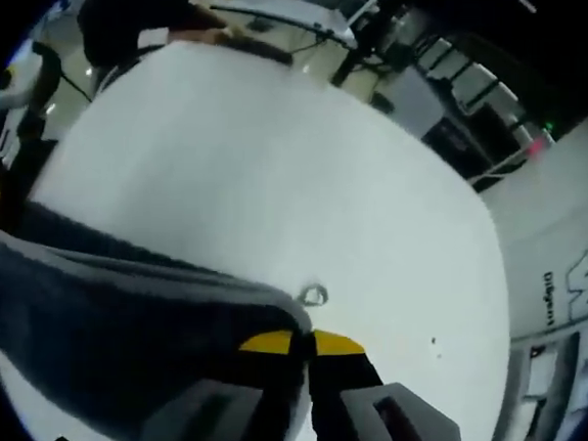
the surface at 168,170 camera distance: 194 millimetres
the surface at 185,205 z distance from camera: 187 millimetres
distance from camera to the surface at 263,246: 201 millimetres
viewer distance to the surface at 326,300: 202 millimetres
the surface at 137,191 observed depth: 171 millimetres
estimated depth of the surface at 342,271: 223 millimetres
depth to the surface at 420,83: 1602 millimetres
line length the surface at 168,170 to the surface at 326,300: 209 millimetres
